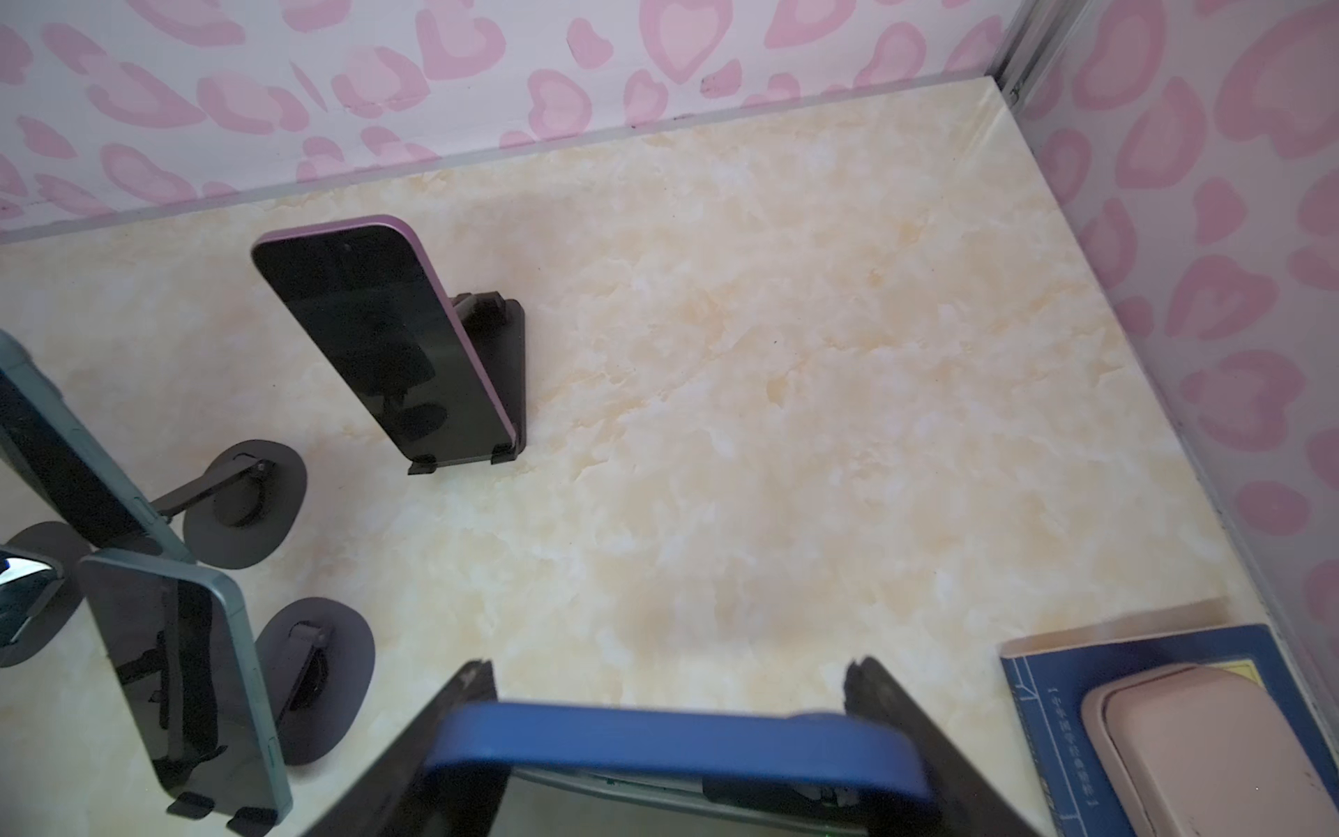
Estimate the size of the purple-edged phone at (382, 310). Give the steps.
True size ≈ 14.3 cm
Opposite edges: (315, 225), (492, 451)
Size in pixels = √((492 − 315)² + (451 − 225)²) = 287 px
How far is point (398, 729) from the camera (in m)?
0.271
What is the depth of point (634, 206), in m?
0.386
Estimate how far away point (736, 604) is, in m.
0.281
